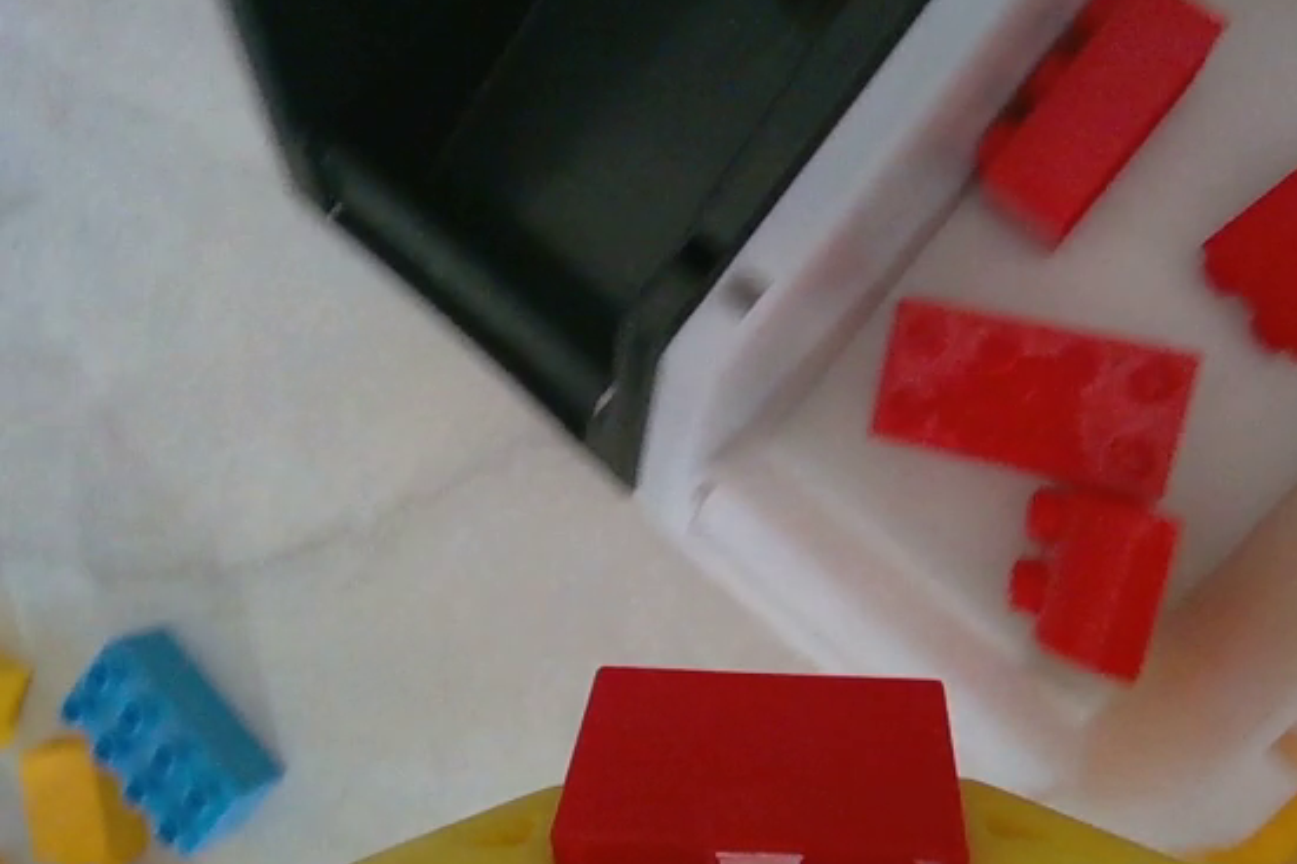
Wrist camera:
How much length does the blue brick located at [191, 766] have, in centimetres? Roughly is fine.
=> approximately 6 cm
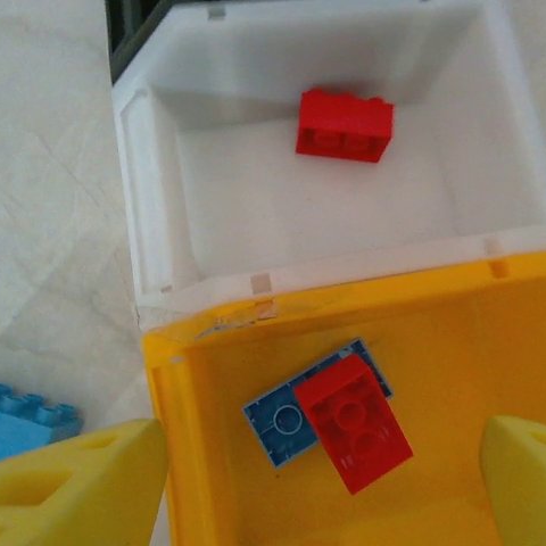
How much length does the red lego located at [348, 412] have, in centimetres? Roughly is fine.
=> approximately 5 cm
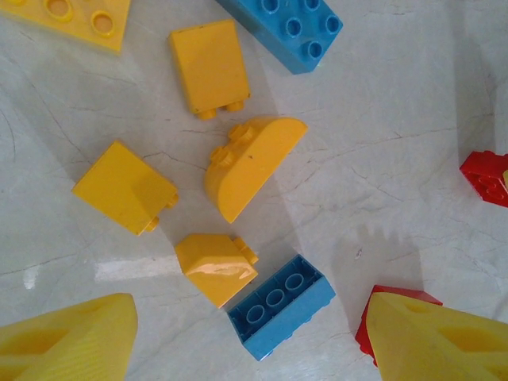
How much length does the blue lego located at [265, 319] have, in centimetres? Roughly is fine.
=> approximately 6 cm
